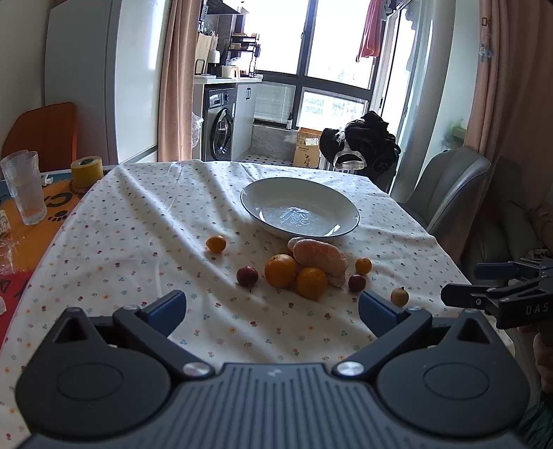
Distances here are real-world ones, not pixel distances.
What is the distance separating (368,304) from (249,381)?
0.084 m

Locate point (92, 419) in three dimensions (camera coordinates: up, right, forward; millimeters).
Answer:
(-41, -39, 33)

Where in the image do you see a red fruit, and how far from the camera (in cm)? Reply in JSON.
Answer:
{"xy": [247, 276], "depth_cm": 31.3}

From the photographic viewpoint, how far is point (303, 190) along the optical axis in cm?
52.7

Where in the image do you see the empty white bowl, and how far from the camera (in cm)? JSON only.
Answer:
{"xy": [299, 213], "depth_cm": 48.5}

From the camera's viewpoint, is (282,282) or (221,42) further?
(221,42)

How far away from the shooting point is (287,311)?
29.7 cm

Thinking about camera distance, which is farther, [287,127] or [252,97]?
[287,127]

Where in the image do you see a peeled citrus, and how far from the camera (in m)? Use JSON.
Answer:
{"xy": [321, 256], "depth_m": 0.331}

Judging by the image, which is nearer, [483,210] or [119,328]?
[119,328]

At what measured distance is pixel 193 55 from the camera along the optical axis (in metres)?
1.144

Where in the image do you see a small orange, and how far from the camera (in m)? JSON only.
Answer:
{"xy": [215, 243], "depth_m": 0.361}

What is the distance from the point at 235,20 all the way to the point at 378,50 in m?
1.711

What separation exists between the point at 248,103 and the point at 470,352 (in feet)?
9.138

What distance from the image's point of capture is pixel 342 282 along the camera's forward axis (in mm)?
338

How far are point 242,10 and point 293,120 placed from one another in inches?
55.77

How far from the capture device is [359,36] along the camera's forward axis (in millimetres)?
2163

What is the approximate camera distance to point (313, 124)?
289.6cm

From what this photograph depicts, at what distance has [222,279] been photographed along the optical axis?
0.316m

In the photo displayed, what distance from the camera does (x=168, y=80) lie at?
1099 millimetres

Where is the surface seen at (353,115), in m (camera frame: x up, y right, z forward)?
(1.259, 0.888, 2.754)
